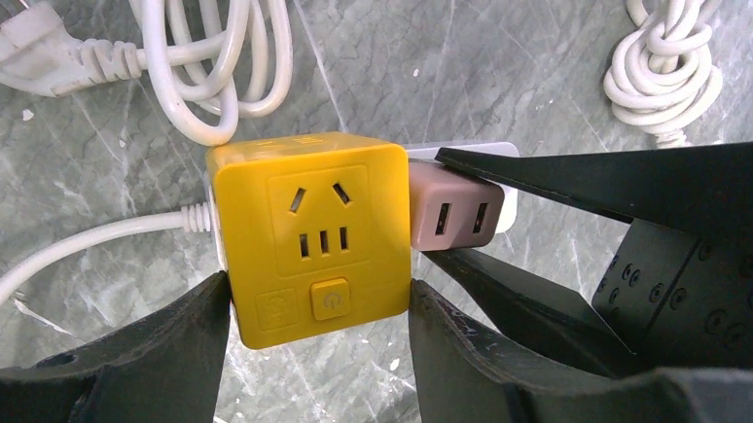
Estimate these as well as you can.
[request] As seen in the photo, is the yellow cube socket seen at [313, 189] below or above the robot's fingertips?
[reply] Above.
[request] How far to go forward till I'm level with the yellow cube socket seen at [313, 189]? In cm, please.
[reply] 0.7cm.
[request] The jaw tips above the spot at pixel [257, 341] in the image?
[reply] Yes.
